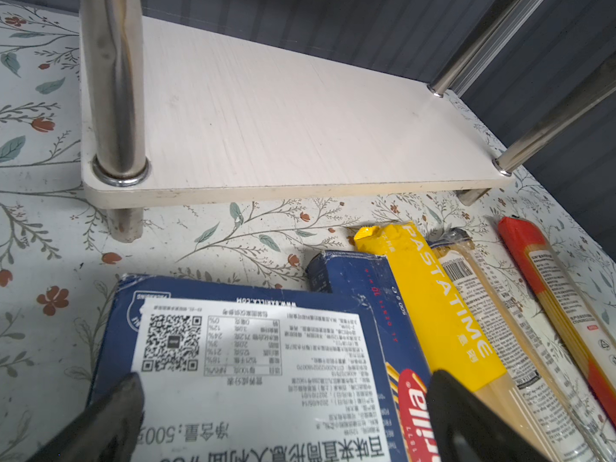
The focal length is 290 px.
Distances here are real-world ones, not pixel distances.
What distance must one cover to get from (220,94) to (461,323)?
28.4 centimetres

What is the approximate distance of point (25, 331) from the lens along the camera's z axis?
6.13 inches

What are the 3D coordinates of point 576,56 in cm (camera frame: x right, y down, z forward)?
(54.4, -33.5, 62.8)

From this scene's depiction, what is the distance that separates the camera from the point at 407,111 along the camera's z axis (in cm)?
39.5

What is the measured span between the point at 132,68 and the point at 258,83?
17.5cm

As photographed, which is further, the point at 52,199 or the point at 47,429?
the point at 52,199

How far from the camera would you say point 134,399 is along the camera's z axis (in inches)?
3.37

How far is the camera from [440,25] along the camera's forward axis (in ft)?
2.082

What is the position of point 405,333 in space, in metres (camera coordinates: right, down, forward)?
(0.073, 0.072, 0.229)

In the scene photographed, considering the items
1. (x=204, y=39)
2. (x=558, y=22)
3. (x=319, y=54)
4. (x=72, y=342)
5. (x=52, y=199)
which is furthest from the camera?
(x=558, y=22)

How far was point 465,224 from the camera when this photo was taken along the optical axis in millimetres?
433

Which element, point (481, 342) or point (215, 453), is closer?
point (215, 453)

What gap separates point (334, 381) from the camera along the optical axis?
0.478 feet

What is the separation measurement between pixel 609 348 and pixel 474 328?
0.237m

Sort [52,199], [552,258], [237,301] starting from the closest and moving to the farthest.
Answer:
[237,301] < [52,199] < [552,258]

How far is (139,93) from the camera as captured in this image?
13.2 centimetres

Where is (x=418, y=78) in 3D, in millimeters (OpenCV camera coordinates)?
(274, -358, 742)

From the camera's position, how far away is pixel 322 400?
0.138 m

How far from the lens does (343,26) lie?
53.4 centimetres

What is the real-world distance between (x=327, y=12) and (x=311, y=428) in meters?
0.572

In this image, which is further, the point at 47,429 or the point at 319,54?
the point at 319,54

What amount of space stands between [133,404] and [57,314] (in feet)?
0.425

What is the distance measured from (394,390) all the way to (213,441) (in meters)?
0.129
